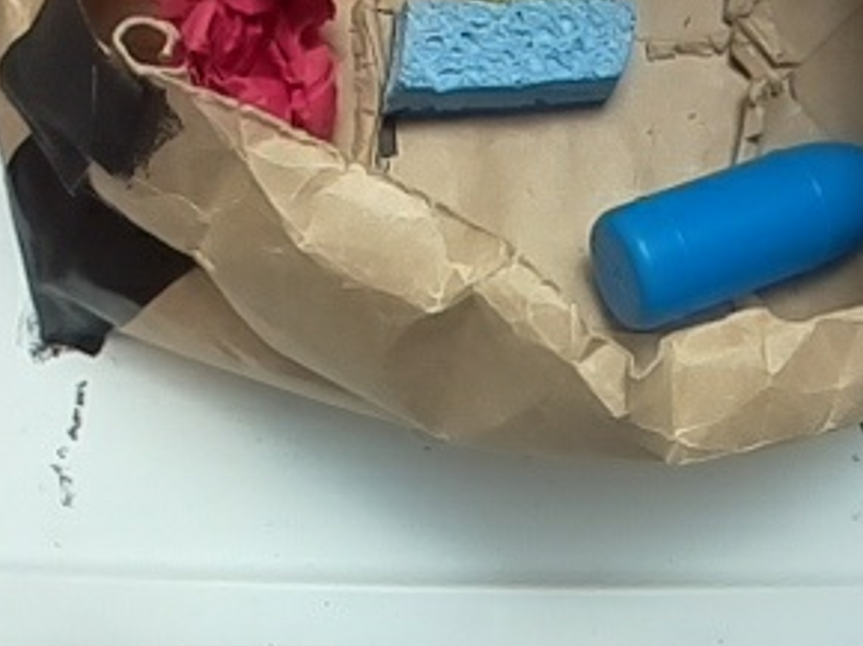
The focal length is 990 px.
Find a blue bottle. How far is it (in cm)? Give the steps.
Location: (706, 242)
Opposite edges: (764, 154), (805, 269)
Apparent size = √((805 - 764)² + (269 - 154)²) = 122 px
True size ≈ 3.4 cm
Distance = focal length · true size / apparent size = 990 · 3.4 / 122 = 27.6 cm
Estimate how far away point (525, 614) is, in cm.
27.5
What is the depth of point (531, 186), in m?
0.30
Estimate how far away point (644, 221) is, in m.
0.26
